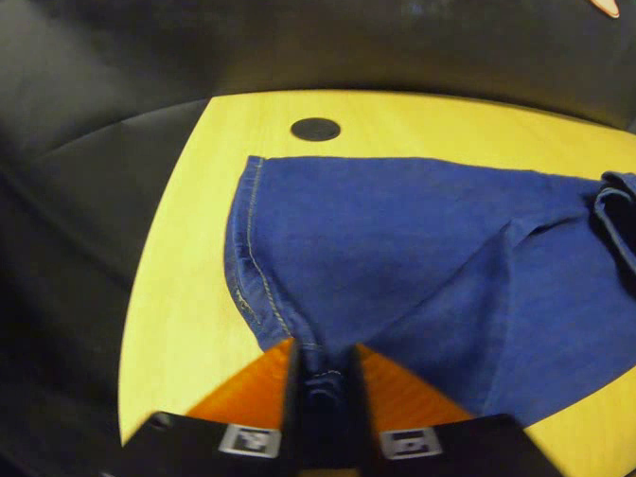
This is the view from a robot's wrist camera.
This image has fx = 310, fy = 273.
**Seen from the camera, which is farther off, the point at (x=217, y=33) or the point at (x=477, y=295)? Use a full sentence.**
From the camera's viewpoint, the farther of the point at (x=217, y=33) and the point at (x=477, y=295) is the point at (x=217, y=33).

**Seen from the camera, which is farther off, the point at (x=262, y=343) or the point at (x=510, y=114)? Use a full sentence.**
From the camera's viewpoint, the farther of the point at (x=262, y=343) and the point at (x=510, y=114) is the point at (x=510, y=114).

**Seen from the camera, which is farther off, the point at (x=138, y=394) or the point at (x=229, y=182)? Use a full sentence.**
From the camera's viewpoint, the farther of the point at (x=138, y=394) and the point at (x=229, y=182) is the point at (x=229, y=182).

